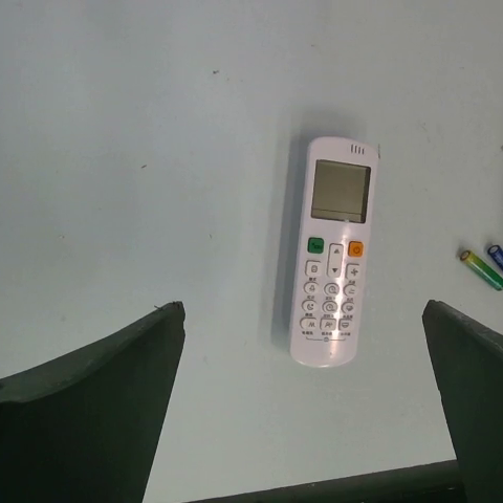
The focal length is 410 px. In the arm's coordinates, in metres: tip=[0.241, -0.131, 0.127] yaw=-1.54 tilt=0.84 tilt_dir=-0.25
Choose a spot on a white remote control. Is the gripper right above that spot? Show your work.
White remote control: pixel (341, 175)
Going straight down, the gripper lands at: (253, 269)
Gap right in the picture ≈ 0.051 m
Gap up in the picture ≈ 0.057 m
Picture right, in the arm's axes = (cos(yaw), sin(yaw)) = (cos(-1.54), sin(-1.54)) = (0.031, -1.000)
Picture up, in the arm's axes = (-sin(yaw), cos(yaw)) = (1.000, 0.031)
Move = gap right × picture right + gap up × picture up = 0.051 × (0.031, -1.000) + 0.057 × (1.000, 0.031) = (0.059, -0.049) m
New position = tip + move = (0.241, -0.131) + (0.059, -0.049) = (0.300, -0.180) m
Distance to move = √(0.059² + (-0.049)²) = 0.077 m
Lined up (within 0.02 m)? 0.077 ≥ 0.02, so no
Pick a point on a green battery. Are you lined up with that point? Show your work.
Green battery: pixel (478, 266)
Going straight down, the gripper lands at: (253, 269)
Gap right in the picture ≈ 0.165 m
Gap up in the picture ≈ -0.004 m
Picture right, in the arm's axes = (cos(yaw), sin(yaw)) = (cos(-1.54), sin(-1.54)) = (0.031, -1.000)
Picture up, in the arm's axes = (-sin(yaw), cos(yaw)) = (1.000, 0.031)
Move = gap right × picture right + gap up × picture up = 0.165 × (0.031, -1.000) + (-0.004) × (1.000, 0.031) = (0.001, -0.165) m
New position = tip + move = (0.241, -0.131) + (0.001, -0.165) = (0.242, -0.296) m
Distance to move = √(0.001² + (-0.165)²) = 0.165 m
Lined up (within 0.02 m)? 0.165 ≥ 0.02, so no
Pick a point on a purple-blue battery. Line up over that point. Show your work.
Purple-blue battery: pixel (495, 250)
Going straight down, the gripper lands at: (253, 269)
Gap right in the picture ≈ 0.181 m
Gap up in the picture ≈ 0.007 m
Picture right, in the arm's axes = (cos(yaw), sin(yaw)) = (cos(-1.54), sin(-1.54)) = (0.031, -1.000)
Picture up, in the arm's axes = (-sin(yaw), cos(yaw)) = (1.000, 0.031)
Move = gap right × picture right + gap up × picture up = 0.181 × (0.031, -1.000) + 0.007 × (1.000, 0.031) = (0.013, -0.181) m
New position = tip + move = (0.241, -0.131) + (0.013, -0.181) = (0.254, -0.312) m
Distance to move = √(0.013² + (-0.181)²) = 0.181 m
Lined up before the move (within 0.02 m)? 0.181 ≥ 0.02, so no
